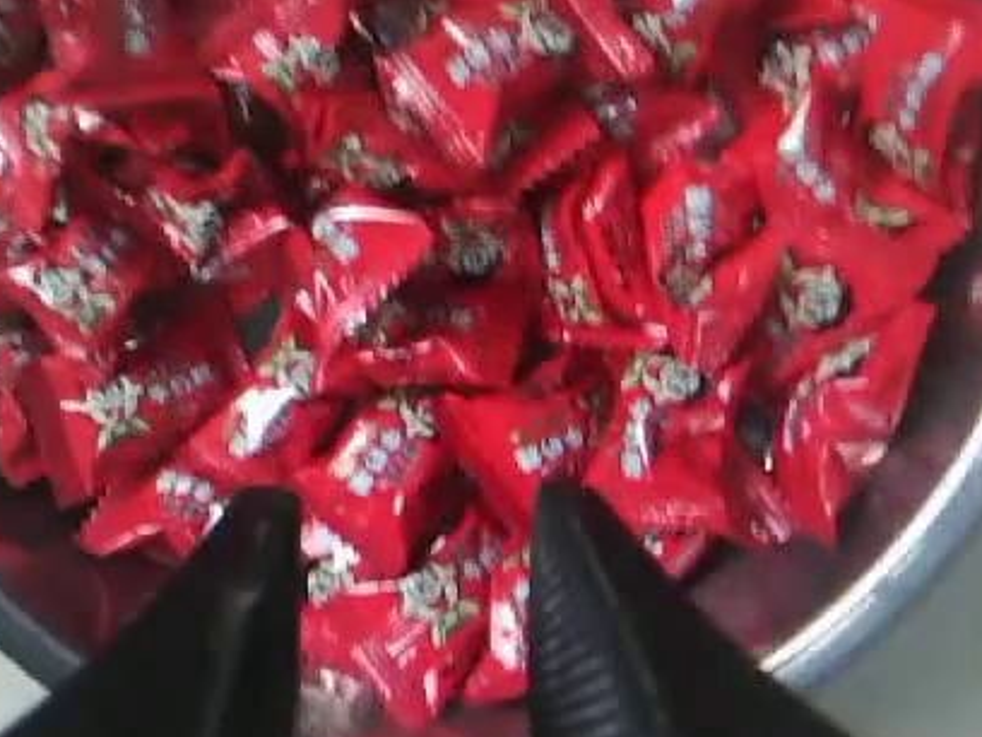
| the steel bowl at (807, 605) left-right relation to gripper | Right |
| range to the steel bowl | 7.7 inches |
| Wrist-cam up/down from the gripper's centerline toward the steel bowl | Down |
